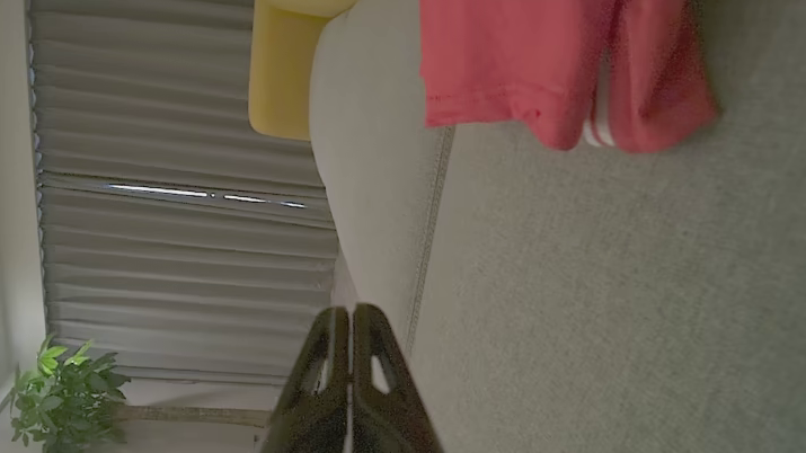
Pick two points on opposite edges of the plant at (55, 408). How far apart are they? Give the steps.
Physical size ≈ 69.5 cm
Edge pixels: (13, 437), (114, 369)
Size in the image = sqrt((114 - 13)^2 + (437 - 369)^2) = 122 px
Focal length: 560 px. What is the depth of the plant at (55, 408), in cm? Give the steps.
Distance from the camera = focal length * physical size / size in the image = 560 * 69.5 / 122 = 319.0 cm
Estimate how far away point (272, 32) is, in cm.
255.1
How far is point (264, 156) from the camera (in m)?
3.65
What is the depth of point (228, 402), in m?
4.01
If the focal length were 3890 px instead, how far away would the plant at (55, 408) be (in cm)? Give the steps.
Distance from the camera = focal length * physical size / size in the image = 3890 * 69.5 / 122 = 2216.0 cm
